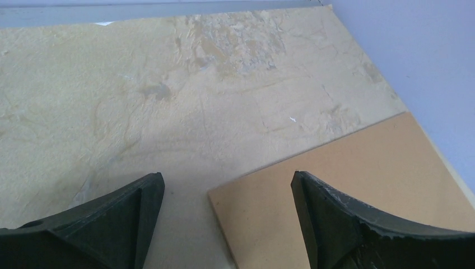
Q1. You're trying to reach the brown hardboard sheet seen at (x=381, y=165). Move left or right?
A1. right

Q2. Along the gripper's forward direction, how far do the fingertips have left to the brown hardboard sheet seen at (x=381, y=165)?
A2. about 9.1 cm

